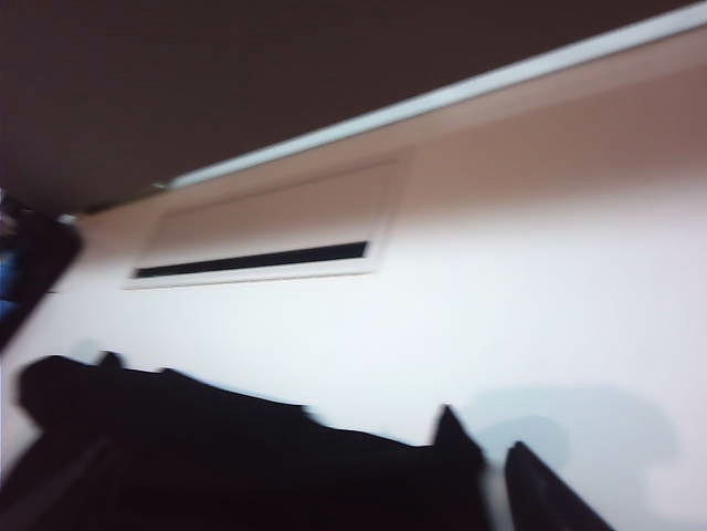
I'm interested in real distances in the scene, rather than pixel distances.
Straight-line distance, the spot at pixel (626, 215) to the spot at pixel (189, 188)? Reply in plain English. Looks like 55 cm.
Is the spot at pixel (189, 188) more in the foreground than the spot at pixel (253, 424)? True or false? False
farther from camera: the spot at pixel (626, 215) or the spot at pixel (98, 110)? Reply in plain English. The spot at pixel (98, 110) is more distant.
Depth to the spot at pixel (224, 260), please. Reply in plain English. Its depth is about 50 cm.
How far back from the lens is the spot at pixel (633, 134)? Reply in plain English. The spot at pixel (633, 134) sits about 29 cm away.
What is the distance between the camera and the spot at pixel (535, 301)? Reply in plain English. That's 27 cm.
